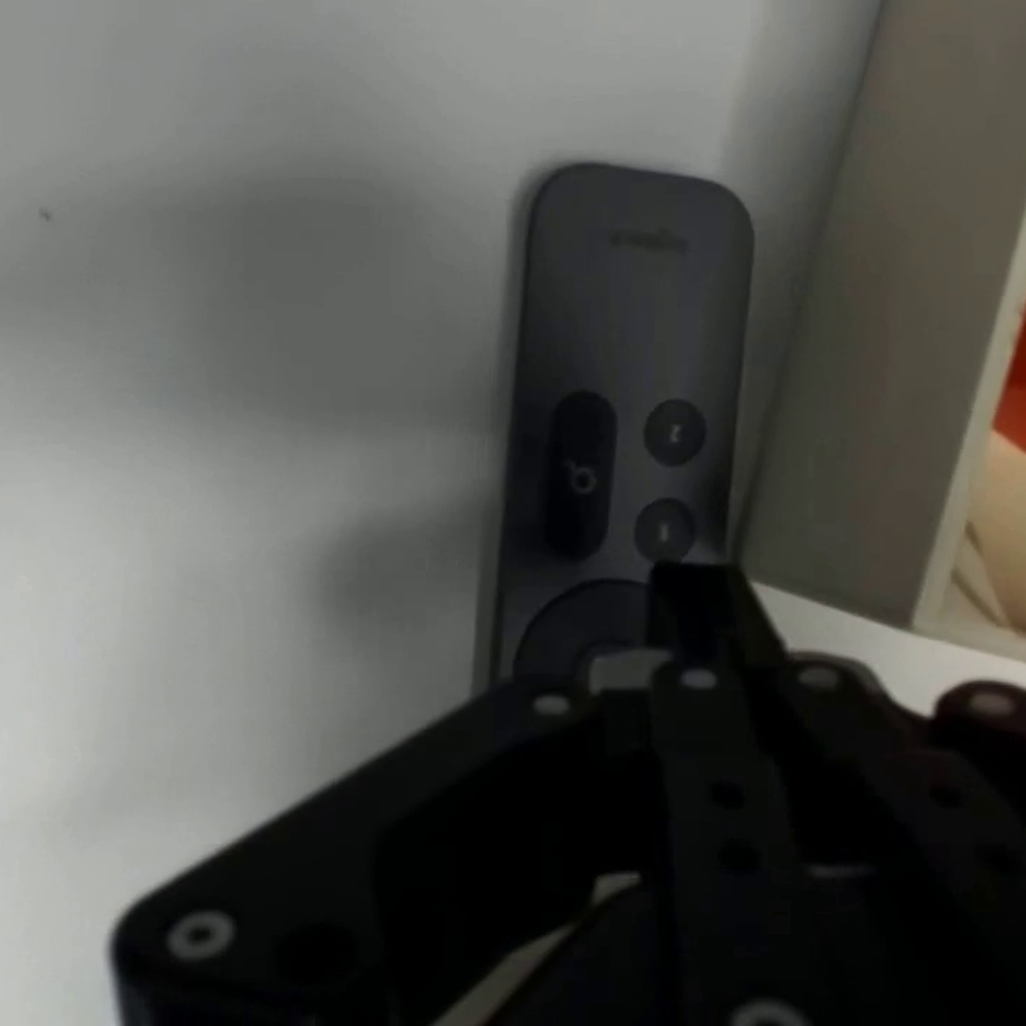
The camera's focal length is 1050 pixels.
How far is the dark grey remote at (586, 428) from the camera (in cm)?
21.6
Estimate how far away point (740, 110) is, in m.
0.211
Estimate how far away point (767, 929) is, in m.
0.078
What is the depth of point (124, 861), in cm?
19.7
